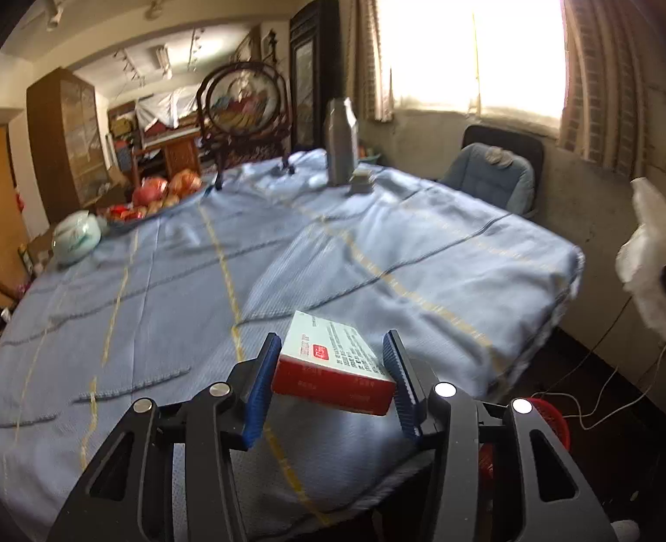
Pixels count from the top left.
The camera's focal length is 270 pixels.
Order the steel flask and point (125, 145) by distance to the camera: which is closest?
The steel flask.
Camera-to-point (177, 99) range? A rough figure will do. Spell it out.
Three hundred fifty-three centimetres.
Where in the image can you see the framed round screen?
(245, 101)
